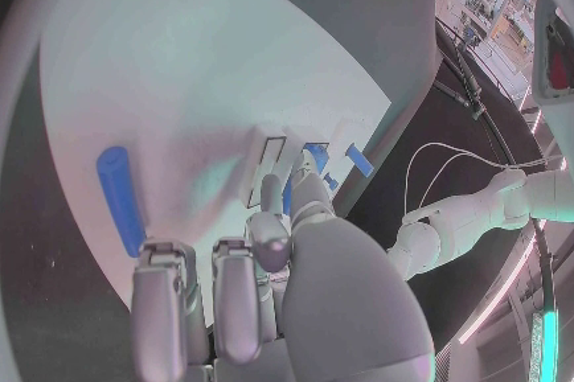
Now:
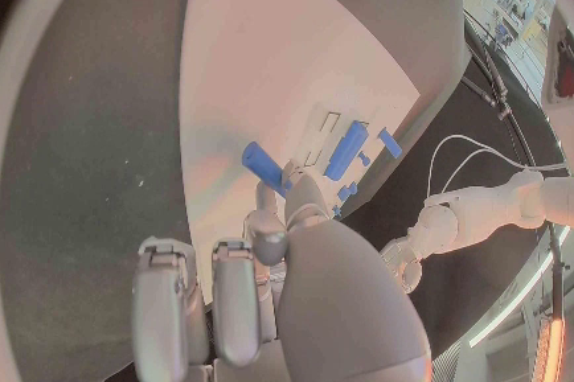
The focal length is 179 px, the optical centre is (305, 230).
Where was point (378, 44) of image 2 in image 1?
[334, 41]
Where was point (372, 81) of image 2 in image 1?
[330, 91]
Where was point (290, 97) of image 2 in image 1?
[207, 126]
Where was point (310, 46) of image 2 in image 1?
[224, 51]
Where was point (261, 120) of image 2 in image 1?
[171, 165]
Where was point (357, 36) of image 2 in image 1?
[300, 30]
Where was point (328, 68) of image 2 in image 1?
[261, 78]
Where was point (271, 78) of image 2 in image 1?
[171, 107]
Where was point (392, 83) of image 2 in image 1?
[357, 93]
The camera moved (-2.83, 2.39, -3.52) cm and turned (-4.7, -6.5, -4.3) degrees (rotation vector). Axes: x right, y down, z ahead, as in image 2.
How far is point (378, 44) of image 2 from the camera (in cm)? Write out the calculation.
Same point in image 1: (334, 41)
Lens distortion: too large to triangulate
Estimated depth ~ 12.4 cm
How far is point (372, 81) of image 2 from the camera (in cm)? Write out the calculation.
Same point in image 1: (330, 91)
Lens distortion: too large to triangulate
Estimated depth ~ 16.1 cm
